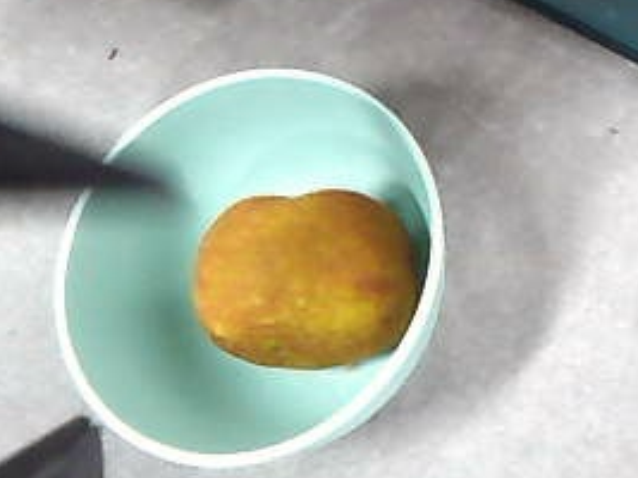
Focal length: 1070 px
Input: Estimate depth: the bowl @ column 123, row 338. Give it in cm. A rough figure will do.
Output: 33 centimeters.
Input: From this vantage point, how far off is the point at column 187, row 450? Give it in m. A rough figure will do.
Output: Looks like 0.30 meters.
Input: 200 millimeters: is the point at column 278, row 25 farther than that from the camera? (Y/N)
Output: Y
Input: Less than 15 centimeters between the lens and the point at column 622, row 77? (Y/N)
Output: N
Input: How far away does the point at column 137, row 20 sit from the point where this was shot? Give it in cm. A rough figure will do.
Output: That's 43 centimeters.
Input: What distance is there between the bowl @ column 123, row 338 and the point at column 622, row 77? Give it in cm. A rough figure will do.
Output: Best guess: 18 centimeters.
